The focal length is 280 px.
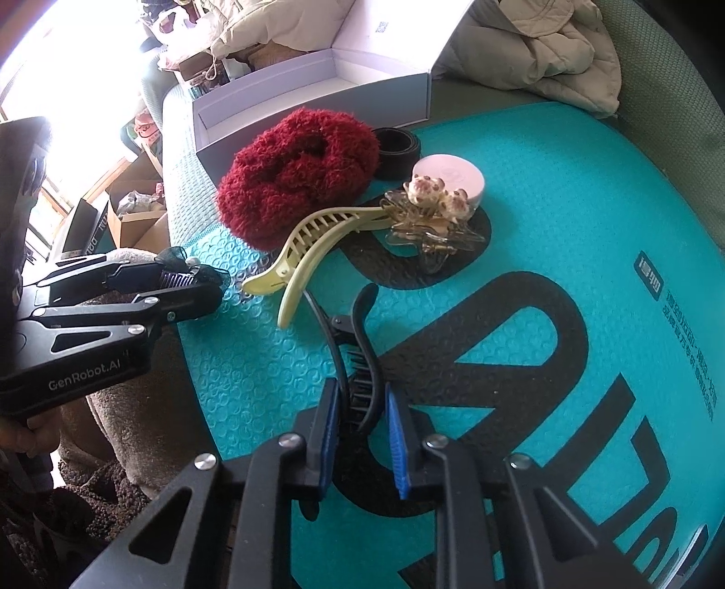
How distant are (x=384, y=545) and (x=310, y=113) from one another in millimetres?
246

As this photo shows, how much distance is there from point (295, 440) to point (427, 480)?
3.9 centimetres

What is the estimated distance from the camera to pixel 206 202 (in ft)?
0.732

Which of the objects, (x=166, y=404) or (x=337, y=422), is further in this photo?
(x=166, y=404)

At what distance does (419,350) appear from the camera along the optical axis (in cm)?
14.4

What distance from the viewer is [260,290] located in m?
0.154

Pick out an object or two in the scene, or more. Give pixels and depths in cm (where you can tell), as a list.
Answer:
- black band (399,145)
- beige padded jacket (553,50)
- teal bubble mailer (567,218): 17.0 cm
- pink round case (453,177): 16.6 cm

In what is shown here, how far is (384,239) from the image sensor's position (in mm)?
175

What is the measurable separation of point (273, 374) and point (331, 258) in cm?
7.9

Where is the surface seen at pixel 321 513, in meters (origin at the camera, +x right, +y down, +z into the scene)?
(-0.020, 0.102, 0.114)

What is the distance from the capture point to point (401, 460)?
2.75 inches

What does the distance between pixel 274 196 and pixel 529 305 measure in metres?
0.164

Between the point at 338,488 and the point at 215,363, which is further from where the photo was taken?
the point at 215,363

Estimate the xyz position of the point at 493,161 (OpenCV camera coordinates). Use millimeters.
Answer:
(117, -133, 200)

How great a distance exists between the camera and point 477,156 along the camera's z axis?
0.669ft

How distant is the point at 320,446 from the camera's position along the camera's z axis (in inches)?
2.82

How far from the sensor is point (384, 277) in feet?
0.538
